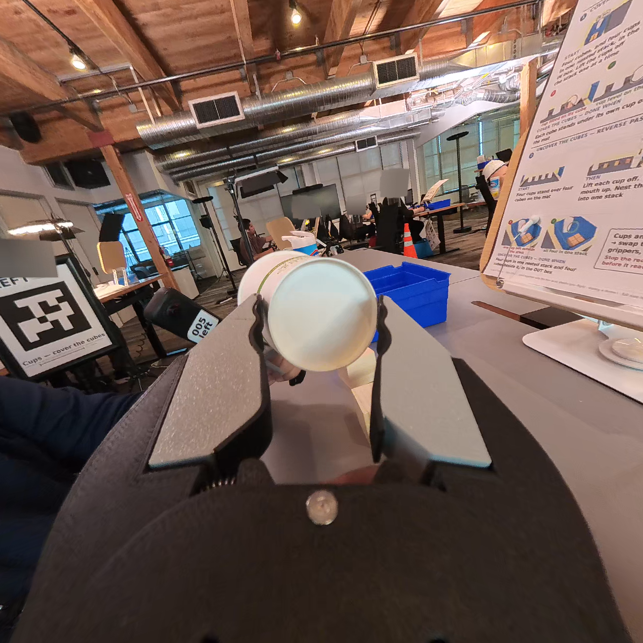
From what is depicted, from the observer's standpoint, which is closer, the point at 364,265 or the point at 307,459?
the point at 307,459

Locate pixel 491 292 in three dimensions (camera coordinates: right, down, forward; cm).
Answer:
(41.0, -7.0, 65.1)

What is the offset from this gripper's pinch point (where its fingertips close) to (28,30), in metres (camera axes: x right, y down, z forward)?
(-2.971, -2.934, 2.582)

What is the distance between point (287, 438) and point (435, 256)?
15.450 ft

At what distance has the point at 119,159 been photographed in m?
4.288

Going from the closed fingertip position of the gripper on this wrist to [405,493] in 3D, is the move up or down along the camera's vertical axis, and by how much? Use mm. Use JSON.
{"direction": "down", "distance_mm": 47}

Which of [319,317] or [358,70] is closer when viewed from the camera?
[319,317]

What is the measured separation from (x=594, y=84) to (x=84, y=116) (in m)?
5.663

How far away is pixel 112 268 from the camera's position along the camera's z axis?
2.127m

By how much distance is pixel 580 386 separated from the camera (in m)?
0.324

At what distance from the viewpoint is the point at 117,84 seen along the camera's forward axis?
12.262 ft

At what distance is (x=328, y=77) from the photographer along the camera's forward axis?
4.281 meters

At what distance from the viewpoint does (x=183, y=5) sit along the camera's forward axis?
2.898 metres

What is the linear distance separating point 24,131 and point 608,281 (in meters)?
6.344

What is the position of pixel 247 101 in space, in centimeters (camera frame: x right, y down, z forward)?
(-106.3, -317.5, 390.2)

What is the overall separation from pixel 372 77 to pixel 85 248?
213.21 inches

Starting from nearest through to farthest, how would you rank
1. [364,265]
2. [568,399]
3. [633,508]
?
[633,508] < [568,399] < [364,265]

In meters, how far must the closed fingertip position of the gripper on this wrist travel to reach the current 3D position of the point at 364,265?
1.227

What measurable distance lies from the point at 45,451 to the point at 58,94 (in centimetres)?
515.0

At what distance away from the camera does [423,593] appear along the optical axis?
40mm

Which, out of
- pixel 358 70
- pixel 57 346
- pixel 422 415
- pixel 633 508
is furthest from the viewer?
pixel 358 70

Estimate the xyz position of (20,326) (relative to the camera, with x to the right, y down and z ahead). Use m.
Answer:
(-0.810, 0.014, 0.725)

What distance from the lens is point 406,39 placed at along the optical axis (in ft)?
13.441

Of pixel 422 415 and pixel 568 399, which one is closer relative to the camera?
pixel 422 415

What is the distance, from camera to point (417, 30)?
3855 mm

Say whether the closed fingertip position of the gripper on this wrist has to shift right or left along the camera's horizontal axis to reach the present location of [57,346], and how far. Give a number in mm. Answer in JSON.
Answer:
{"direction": "left", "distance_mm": 760}

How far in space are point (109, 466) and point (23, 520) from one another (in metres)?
0.379
